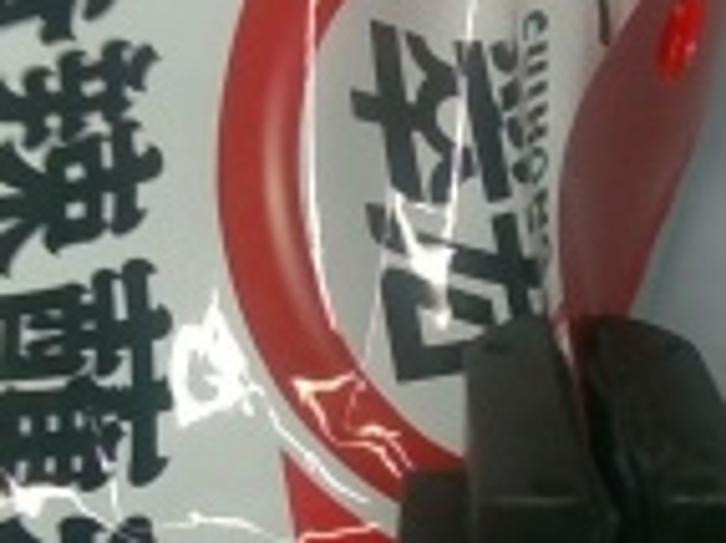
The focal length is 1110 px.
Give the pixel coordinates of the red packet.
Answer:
(38, 347)

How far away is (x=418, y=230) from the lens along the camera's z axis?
4.58 inches

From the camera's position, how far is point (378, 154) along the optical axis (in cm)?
12.0

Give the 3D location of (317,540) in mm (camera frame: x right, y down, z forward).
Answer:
(-4, 25, 104)

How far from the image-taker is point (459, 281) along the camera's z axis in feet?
0.372

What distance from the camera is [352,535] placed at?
0.102m

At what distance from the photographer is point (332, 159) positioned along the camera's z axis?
4.71 inches

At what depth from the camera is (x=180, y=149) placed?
127mm

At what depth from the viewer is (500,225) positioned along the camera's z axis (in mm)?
115

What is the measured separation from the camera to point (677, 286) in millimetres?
113
